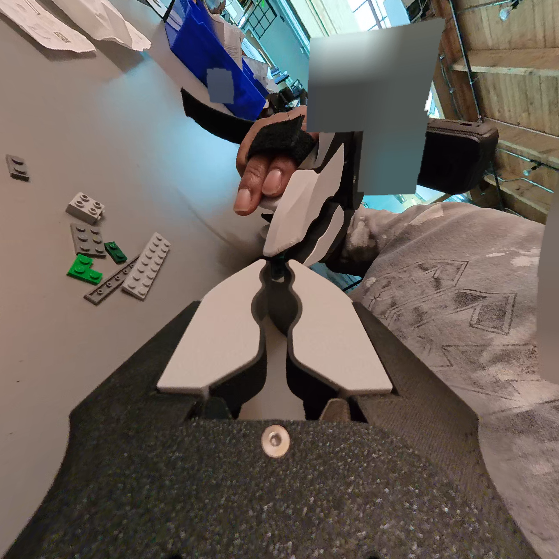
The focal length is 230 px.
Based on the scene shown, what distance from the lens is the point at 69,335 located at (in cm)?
12.6

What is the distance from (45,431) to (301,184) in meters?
0.17

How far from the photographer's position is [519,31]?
2.90 meters

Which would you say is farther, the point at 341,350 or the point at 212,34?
the point at 212,34

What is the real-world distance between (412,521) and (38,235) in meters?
0.21

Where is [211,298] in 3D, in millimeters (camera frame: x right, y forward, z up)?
(-28, 96, -8)

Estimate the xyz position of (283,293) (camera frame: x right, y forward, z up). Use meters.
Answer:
(0.005, 0.298, -0.018)

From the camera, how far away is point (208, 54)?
2.039 feet

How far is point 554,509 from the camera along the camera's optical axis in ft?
0.48

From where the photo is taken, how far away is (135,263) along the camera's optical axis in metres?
0.18

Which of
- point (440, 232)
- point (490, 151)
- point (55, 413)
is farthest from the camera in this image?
point (440, 232)

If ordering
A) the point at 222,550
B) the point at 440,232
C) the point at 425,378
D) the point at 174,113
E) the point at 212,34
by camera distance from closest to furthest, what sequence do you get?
the point at 222,550
the point at 425,378
the point at 440,232
the point at 174,113
the point at 212,34

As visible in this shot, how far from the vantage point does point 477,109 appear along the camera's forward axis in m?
4.00

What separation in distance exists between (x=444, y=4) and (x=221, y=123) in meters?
5.49

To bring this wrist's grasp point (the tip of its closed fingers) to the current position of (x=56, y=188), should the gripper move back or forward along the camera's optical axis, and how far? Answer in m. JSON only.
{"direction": "forward", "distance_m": 0.020}

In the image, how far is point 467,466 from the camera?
4.9cm

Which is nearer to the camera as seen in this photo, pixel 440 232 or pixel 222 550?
pixel 222 550

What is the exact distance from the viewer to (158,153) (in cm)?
28.5

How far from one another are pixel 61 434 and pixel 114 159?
225mm

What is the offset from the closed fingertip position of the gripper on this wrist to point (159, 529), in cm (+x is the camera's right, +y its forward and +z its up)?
(-1.8, -10.6, -5.0)

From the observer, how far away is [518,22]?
2.85 m

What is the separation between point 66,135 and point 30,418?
21.4cm

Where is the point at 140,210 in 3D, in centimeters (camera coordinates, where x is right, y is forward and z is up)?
(-12.7, 21.4, 6.3)

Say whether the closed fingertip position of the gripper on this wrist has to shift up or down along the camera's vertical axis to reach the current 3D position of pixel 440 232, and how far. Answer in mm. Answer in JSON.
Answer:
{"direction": "up", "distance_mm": 53}

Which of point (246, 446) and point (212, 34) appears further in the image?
point (212, 34)

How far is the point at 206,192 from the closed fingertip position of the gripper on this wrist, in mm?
237

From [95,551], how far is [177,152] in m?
0.38
